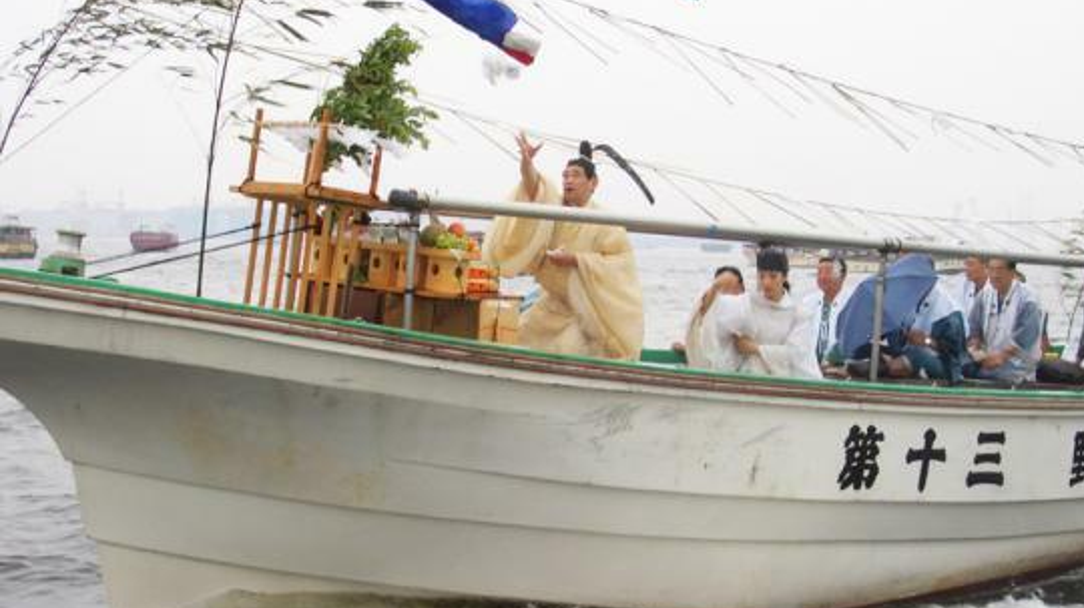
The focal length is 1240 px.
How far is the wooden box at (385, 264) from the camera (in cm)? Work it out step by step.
Edges: (385, 242), (385, 290)
Physical size: about 24.0 cm
Size in the image = 290 - 242 = 48 px
Distance from the camera = focal length * physical size / size in the image = 1240 * 24.0 / 48 = 620.0 cm
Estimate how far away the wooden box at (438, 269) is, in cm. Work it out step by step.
Edges: (417, 272), (465, 272)
Physical size: about 24.1 cm
Size in the image = 465 - 417 = 48 px
Distance from the camera = focal length * physical size / size in the image = 1240 * 24.1 / 48 = 622.6 cm
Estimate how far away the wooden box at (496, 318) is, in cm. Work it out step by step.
Edges: (500, 297), (500, 343)
Physical size: about 24.0 cm
Size in the image = 343 - 297 = 46 px
Distance from the camera = focal length * physical size / size in the image = 1240 * 24.0 / 46 = 647.0 cm
